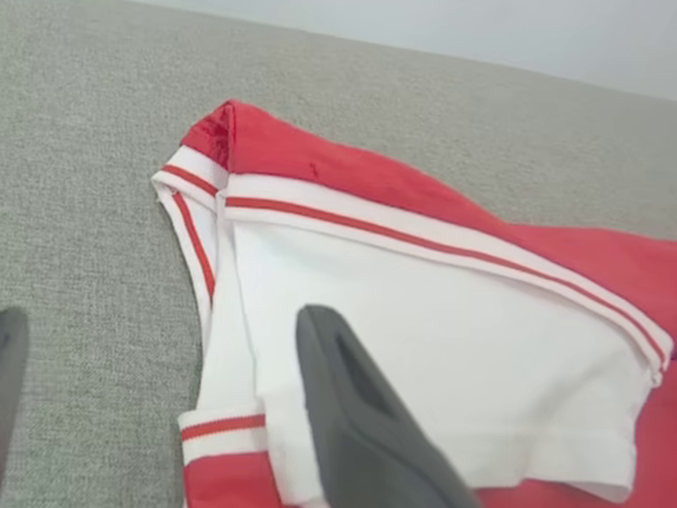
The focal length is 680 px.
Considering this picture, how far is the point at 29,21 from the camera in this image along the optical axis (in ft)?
1.113

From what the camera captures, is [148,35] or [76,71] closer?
[76,71]

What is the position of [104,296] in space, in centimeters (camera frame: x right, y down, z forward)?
(-7.8, 1.4, 21.5)

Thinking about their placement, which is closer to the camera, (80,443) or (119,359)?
(80,443)

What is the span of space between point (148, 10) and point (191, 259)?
0.745 feet

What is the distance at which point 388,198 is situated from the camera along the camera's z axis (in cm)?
26.2

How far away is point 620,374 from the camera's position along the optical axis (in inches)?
9.72

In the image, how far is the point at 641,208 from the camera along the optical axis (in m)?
0.399

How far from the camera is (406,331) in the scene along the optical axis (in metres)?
0.237

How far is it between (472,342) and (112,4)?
0.292 metres

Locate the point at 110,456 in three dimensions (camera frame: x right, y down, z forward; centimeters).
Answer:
(-6.4, 5.8, 18.0)

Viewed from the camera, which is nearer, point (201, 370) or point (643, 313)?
point (201, 370)

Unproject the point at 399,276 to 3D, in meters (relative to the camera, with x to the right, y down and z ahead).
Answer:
(0.020, 0.008, 0.248)

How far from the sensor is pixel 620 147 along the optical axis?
0.459 meters

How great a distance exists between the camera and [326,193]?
25.4 centimetres

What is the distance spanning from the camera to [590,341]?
0.249m

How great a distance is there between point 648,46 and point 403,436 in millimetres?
763

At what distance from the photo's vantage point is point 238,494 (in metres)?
0.175

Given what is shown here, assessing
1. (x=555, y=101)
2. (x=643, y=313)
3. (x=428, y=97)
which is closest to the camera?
(x=643, y=313)

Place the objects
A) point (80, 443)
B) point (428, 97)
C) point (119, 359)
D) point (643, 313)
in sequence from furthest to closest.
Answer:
point (428, 97)
point (643, 313)
point (119, 359)
point (80, 443)

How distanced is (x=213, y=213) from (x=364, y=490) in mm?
182

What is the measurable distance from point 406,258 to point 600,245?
10.6 centimetres

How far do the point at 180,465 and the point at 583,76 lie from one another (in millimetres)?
679
